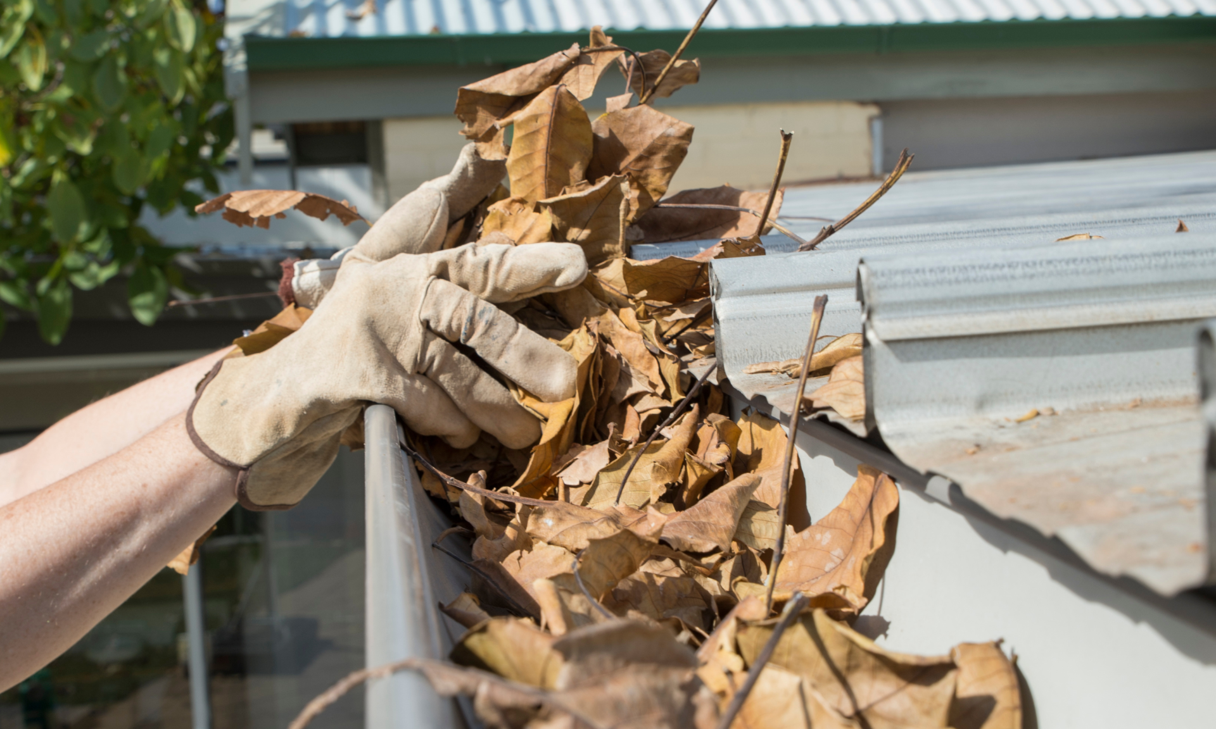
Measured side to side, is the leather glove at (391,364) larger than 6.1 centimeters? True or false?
True
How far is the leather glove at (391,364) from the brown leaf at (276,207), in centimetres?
17.0 centimeters
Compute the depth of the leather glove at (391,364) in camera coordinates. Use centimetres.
56.1 centimeters
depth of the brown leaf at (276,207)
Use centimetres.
66.6 centimeters
